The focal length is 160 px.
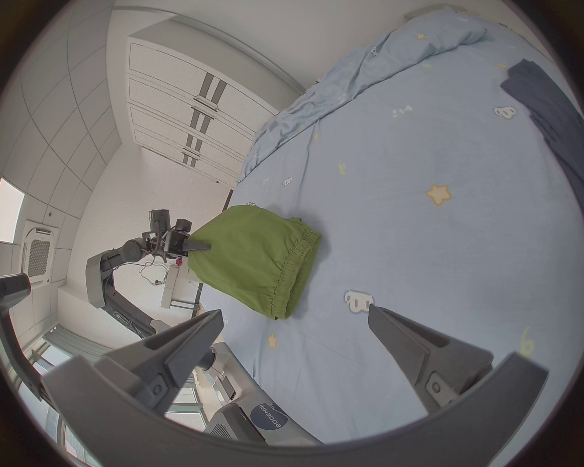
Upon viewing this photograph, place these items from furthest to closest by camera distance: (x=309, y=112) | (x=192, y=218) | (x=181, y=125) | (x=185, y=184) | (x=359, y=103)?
(x=192, y=218)
(x=185, y=184)
(x=181, y=125)
(x=309, y=112)
(x=359, y=103)

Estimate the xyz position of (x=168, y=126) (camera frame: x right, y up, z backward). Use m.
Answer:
(-1.332, 1.166, -1.212)

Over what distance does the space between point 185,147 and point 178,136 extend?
181mm

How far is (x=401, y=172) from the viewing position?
230mm

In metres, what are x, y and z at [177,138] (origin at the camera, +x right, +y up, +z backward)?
(-1.309, 1.107, -1.392)

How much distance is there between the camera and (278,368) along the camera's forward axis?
0.905ft

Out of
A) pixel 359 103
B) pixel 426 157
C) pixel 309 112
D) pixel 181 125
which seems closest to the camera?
pixel 426 157

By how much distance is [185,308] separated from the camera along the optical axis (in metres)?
2.60

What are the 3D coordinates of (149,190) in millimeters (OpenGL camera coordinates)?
(-2211, 683, -1887)

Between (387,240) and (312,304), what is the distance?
0.574 ft

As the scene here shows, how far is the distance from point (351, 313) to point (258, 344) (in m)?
0.27

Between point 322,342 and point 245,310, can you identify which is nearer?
point 322,342

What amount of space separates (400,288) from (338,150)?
36.0 cm

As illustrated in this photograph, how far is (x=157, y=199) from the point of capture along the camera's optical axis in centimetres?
199.1

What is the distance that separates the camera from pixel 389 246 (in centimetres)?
21.3

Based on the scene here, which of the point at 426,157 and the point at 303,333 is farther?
the point at 303,333

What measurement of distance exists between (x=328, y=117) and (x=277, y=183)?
31.8cm

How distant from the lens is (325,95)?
475 millimetres

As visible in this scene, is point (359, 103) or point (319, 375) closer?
point (319, 375)

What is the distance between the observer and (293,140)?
0.65m

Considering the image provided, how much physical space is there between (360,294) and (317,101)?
2.252ft

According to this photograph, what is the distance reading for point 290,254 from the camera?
0.30 metres

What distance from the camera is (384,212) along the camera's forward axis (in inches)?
9.31
